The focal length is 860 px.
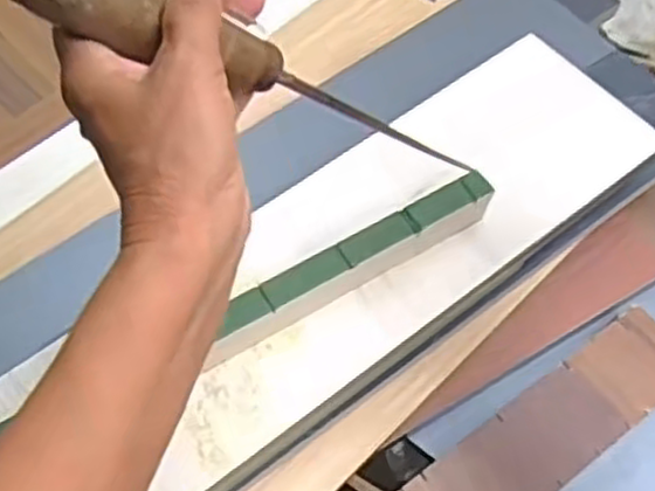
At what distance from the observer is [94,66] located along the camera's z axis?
1.032 feet

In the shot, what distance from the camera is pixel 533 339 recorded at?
22.52 inches

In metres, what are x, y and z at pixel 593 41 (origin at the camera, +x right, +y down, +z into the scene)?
(0.186, -0.143, 0.669)

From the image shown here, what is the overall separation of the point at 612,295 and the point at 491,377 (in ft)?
0.356

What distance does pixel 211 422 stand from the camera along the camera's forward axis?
0.444 meters

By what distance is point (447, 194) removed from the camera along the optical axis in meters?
0.498

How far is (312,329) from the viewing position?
0.485 meters

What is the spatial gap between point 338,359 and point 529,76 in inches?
9.87

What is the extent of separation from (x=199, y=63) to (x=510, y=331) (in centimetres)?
33.0

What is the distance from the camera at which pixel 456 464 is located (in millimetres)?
527

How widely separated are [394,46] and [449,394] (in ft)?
0.925

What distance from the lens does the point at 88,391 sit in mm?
272

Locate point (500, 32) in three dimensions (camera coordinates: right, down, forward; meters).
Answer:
(0.122, -0.154, 0.677)

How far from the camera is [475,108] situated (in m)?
0.588

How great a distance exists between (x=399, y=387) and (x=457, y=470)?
0.206 feet

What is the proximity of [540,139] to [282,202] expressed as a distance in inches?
6.66

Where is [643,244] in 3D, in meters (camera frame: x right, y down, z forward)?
(0.211, 0.003, 0.624)

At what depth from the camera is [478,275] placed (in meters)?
0.520
